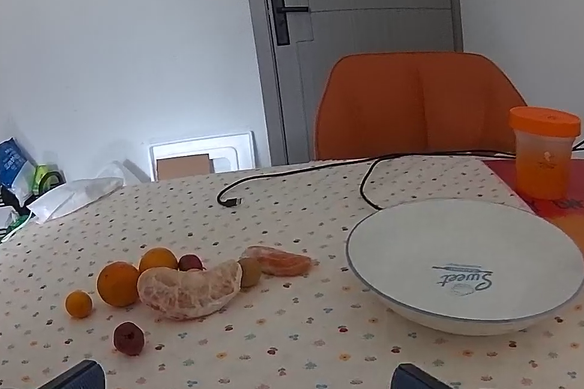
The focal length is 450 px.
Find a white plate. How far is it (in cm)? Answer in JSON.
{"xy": [458, 266], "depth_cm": 37.0}
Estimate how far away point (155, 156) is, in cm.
195.2
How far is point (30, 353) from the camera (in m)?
0.35
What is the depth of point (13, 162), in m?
1.85
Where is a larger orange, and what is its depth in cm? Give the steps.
Pixel: (117, 280)
Edges: (116, 306), (119, 262)
Span in the image = sqrt((119 - 116)^2 + (306 - 262)^2) = 44 px
Physical span: about 4.0 cm
Distance from the camera = focal length * physical span / span in the image = 450 * 4.0 / 44 = 40.9 cm
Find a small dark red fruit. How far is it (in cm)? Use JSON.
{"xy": [128, 337], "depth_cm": 33.5}
